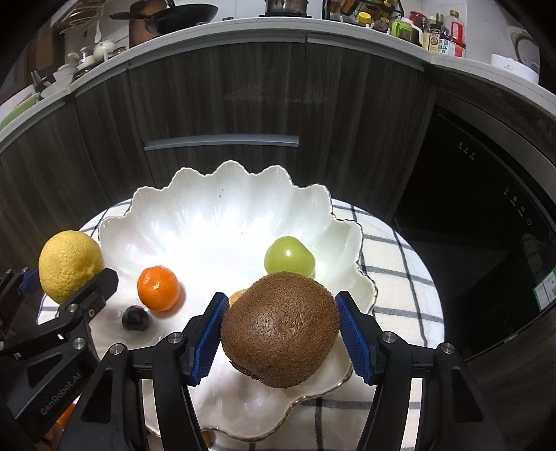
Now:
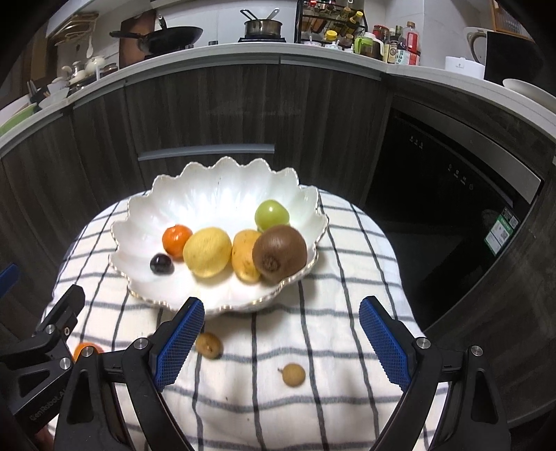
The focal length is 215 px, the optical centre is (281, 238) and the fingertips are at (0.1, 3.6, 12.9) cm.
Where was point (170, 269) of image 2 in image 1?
[146, 326]
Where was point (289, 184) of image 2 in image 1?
[319, 209]
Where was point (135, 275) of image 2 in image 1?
[101, 333]
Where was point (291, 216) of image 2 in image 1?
[317, 259]
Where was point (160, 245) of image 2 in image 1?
[136, 292]
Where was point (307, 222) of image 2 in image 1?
[341, 275]
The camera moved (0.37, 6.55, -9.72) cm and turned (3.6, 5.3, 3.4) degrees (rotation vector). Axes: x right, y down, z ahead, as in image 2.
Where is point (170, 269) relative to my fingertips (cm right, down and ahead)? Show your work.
Match in image 1: (146, 326)
Lens distortion: too large to triangulate
Depth by eye ≈ 24.6 cm
Right of the camera ≈ -14.2 cm
Down from the camera ≈ 4.0 cm
From the fingertips = (right, down, depth) - fingertips = (-14.2, 4.0, 24.6) - (0.1, 3.6, 12.9) = (-14.3, 0.4, 11.7) cm
Between the fingers? no
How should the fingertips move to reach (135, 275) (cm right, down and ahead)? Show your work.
Match in image 1: (101, 333)
Lens distortion: too large to triangulate
Depth by eye ≈ 20.4 cm
Right of the camera ≈ -17.0 cm
Down from the camera ≈ 4.3 cm
From the fingertips = (right, down, depth) - fingertips = (-17.0, 4.3, 20.4) - (0.1, 3.6, 12.9) = (-17.1, 0.7, 7.5) cm
Between the fingers? no
